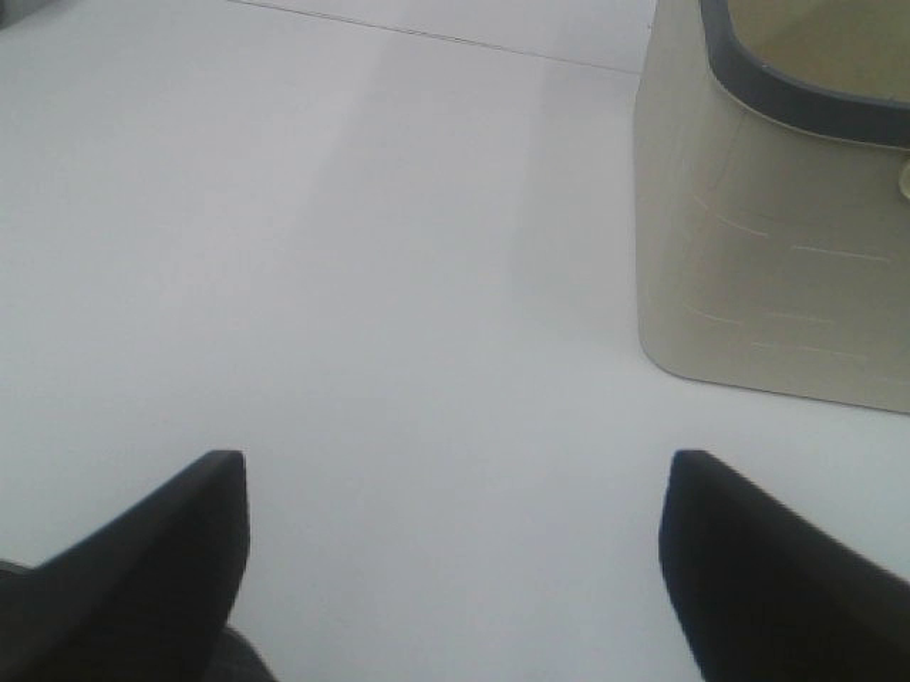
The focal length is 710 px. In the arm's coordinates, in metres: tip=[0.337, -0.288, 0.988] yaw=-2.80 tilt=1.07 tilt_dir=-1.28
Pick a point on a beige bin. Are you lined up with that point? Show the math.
Beige bin: at (772, 112)
Spot straight below the gripper: below the image
Offset right in the image ≈ 0.143 m
Offset up in the image ≈ 0.209 m
Image right, in the arm's axes = (cos(yaw), sin(yaw)) = (cos(-2.80), sin(-2.80)) = (-0.942, -0.335)
Image up, in the arm's axes = (-sin(yaw), cos(yaw)) = (0.335, -0.942)
Move = offset right · image right + offset up · image up = 0.143 · (-0.942, -0.335) + 0.209 · (0.335, -0.942) = (-0.065, -0.245) m
Target = tip + move = (0.337, -0.288) + (-0.065, -0.245) = (0.272, -0.533) m
Length of the move = √((-0.065)² + (-0.245)²) = 0.253 m
Lined up (within 0.02 m)? 0.253 ≥ 0.02, so no
